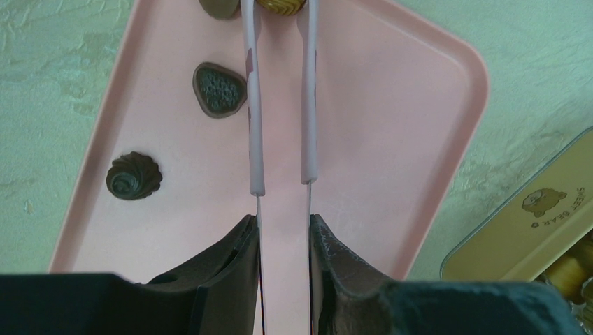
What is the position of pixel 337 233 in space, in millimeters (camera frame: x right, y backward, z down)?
(26, -214, 45)

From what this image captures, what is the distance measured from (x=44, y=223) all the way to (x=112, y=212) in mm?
41

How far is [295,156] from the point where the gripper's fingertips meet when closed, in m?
0.060

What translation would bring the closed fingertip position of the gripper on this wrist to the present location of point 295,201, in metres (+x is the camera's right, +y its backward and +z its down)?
(0.004, -0.056, -0.004)

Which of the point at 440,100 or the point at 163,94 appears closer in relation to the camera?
the point at 163,94

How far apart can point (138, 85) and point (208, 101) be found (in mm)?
45

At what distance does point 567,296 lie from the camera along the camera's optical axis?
197 millimetres

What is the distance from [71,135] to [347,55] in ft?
0.568

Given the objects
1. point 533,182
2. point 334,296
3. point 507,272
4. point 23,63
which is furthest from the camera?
point 533,182

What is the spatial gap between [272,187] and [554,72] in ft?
0.731

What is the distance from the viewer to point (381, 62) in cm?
19.6

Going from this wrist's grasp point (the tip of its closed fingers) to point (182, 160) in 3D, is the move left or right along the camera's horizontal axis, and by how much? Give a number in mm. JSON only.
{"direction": "left", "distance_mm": 66}

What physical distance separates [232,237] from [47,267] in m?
0.160

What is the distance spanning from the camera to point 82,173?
0.172 metres

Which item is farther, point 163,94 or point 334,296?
point 163,94

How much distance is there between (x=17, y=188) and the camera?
0.176 meters

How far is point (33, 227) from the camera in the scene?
181mm

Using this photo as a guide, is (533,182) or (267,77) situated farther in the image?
(533,182)

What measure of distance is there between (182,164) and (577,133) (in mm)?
295

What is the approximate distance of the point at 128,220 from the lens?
18.8cm

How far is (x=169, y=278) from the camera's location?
0.230ft

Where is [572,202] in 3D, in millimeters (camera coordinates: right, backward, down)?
(180, -197, 21)

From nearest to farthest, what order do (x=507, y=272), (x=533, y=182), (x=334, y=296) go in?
(x=334, y=296) < (x=507, y=272) < (x=533, y=182)

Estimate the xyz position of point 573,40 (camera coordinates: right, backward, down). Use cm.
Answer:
(19.8, -21.6, -9.4)

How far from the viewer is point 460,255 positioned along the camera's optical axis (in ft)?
0.747

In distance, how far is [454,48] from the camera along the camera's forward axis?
19.8cm

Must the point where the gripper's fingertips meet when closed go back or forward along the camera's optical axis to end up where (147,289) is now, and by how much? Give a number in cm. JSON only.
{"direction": "back", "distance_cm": 10.9}
